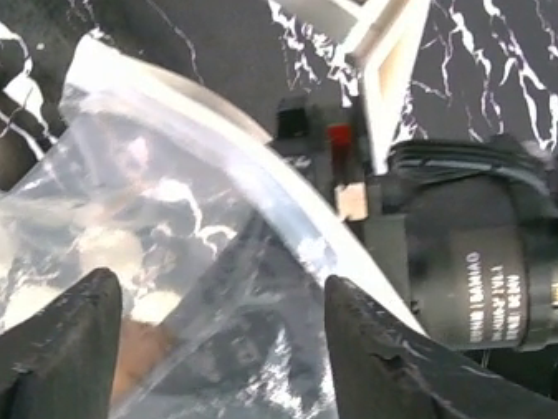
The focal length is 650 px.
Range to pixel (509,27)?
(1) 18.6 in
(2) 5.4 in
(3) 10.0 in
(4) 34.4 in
1
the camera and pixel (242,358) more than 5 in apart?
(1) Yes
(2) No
1
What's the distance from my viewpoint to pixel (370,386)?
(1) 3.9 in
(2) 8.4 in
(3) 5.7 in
1
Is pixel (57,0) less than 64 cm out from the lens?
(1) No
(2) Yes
2
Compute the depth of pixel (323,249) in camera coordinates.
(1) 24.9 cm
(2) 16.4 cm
2
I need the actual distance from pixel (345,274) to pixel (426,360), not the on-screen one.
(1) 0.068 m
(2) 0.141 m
1
